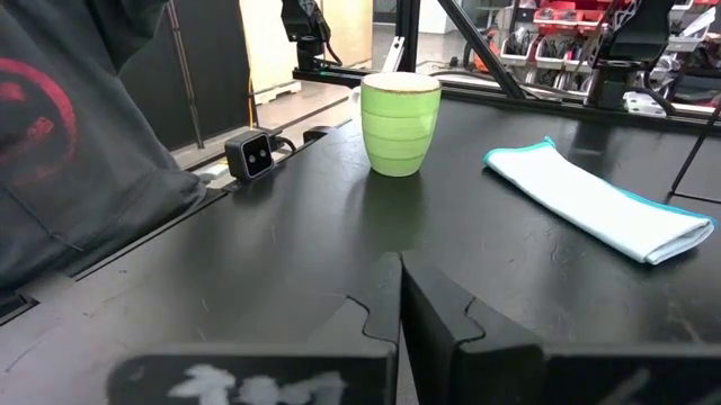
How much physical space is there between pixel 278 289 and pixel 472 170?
28.5 cm

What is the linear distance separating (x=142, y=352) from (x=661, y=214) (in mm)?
438

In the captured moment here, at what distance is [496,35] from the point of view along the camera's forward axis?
2402mm

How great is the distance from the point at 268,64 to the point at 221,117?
2.528 ft

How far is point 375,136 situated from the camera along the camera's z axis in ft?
1.343

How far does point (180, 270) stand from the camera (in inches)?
11.94

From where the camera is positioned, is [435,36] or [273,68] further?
[435,36]

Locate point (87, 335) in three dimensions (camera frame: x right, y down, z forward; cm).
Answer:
(-18.9, 9.1, 24.8)

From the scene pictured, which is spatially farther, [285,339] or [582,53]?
[582,53]

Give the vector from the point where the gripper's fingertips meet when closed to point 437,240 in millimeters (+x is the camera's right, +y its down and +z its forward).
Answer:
(59, 15, 227)

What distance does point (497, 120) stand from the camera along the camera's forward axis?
0.609 metres

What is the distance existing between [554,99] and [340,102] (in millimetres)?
2946

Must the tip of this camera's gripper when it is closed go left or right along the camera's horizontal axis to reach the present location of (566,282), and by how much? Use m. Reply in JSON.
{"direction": "right", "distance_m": 0.150}

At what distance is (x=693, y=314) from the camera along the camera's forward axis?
10.13 inches

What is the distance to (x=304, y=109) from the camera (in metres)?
3.278

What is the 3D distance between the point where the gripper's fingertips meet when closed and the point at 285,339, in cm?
16.6

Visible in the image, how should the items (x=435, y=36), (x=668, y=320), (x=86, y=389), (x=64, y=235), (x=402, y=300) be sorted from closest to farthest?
1. (x=402, y=300)
2. (x=86, y=389)
3. (x=668, y=320)
4. (x=64, y=235)
5. (x=435, y=36)

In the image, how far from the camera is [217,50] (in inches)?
98.34

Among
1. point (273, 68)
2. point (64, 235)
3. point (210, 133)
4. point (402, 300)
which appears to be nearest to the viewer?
point (402, 300)

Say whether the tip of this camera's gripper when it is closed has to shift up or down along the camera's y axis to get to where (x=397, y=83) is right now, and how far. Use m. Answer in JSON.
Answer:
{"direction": "up", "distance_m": 0.148}

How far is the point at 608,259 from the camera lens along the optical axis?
0.308 meters

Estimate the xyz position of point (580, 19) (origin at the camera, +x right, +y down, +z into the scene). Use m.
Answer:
(1.157, -0.979, 1.914)

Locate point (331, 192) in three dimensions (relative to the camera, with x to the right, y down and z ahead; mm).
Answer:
(-34, -12, 409)

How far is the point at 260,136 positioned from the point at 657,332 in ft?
1.336

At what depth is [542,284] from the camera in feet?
0.935

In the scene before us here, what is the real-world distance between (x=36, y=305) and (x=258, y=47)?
310.6 centimetres

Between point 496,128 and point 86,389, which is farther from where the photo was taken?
point 496,128
